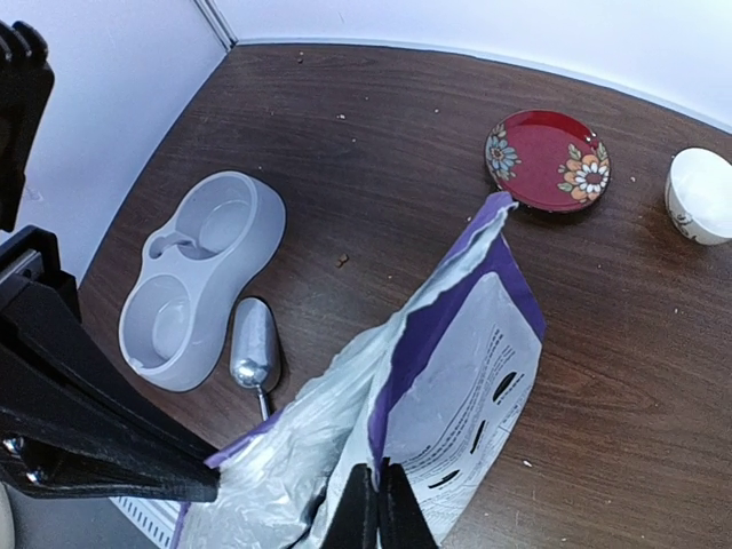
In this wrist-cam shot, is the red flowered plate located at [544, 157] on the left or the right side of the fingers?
Right, I think.

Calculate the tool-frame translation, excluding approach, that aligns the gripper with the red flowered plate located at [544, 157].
It's 211 mm right and 42 mm up.

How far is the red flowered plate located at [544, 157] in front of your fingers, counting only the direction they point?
It's 393 mm.

